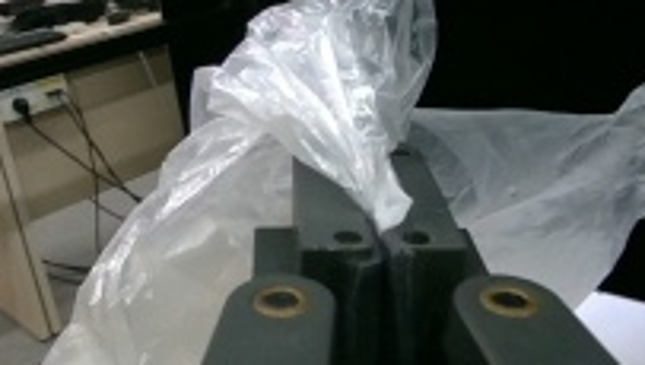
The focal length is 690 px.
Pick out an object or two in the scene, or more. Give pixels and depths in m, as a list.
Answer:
- bag (338, 80): 0.122 m

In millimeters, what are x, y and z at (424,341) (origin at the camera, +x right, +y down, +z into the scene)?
(12, 19, 84)

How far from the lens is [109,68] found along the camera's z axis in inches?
69.47

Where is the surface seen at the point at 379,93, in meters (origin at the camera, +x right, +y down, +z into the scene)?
(0.010, -0.015, 0.118)

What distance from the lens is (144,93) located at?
6.090ft

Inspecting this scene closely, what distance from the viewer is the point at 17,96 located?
63.49 inches

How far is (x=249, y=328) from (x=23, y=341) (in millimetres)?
2023

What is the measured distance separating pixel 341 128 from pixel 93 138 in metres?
1.769

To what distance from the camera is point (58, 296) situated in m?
2.011

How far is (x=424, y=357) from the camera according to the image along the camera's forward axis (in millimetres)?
84

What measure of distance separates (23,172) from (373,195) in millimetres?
1753

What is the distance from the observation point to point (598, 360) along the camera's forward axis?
0.065m

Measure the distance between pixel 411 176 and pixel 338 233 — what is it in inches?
0.90

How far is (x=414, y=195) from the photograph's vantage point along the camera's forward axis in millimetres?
97

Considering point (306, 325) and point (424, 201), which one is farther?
point (424, 201)

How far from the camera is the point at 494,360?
65 mm
